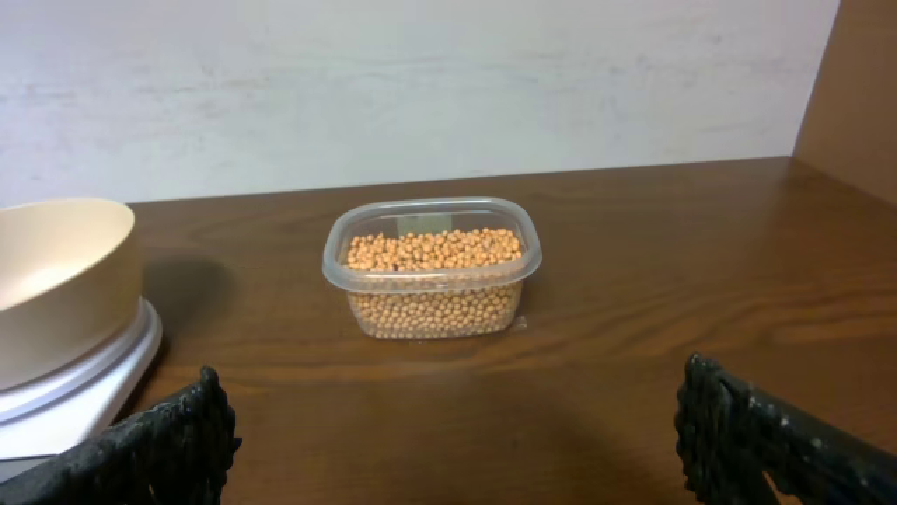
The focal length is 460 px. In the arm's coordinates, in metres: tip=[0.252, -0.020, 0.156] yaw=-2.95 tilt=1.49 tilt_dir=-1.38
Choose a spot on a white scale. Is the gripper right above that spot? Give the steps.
White scale: pixel (58, 408)
Spot straight below the gripper: below the picture
Error right in the picture ≈ -0.249 m
Error up in the picture ≈ 0.131 m
Picture right, in the arm's axes = (cos(yaw), sin(yaw)) = (cos(-2.95), sin(-2.95)) = (-0.982, -0.190)
Picture up, in the arm's axes = (-sin(yaw), cos(yaw)) = (0.190, -0.982)
Move = error right × picture right + error up × picture up = -0.249 × (-0.982, -0.190) + 0.131 × (0.190, -0.982) = (0.269, -0.081) m
Target = tip + move = (0.252, -0.020) + (0.269, -0.081) = (0.521, -0.101) m
Length of the move = √(0.269² + (-0.081)²) = 0.281 m
Lined up (within 0.02 m)? 0.281 ≥ 0.02, so no
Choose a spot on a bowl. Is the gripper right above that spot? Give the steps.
Bowl: pixel (70, 258)
Spot straight below the gripper: below the picture
Error right in the picture ≈ -0.303 m
Error up in the picture ≈ 0.243 m
Picture right, in the arm's axes = (cos(yaw), sin(yaw)) = (cos(-2.95), sin(-2.95)) = (-0.982, -0.190)
Picture up, in the arm's axes = (-sin(yaw), cos(yaw)) = (0.190, -0.982)
Move = error right × picture right + error up × picture up = -0.303 × (-0.982, -0.190) + 0.243 × (0.190, -0.982) = (0.344, -0.181) m
Target = tip + move = (0.252, -0.020) + (0.344, -0.181) = (0.596, -0.201) m
Length of the move = √(0.344² + (-0.181)²) = 0.389 m
Lined up (within 0.02 m)? 0.389 ≥ 0.02, so no
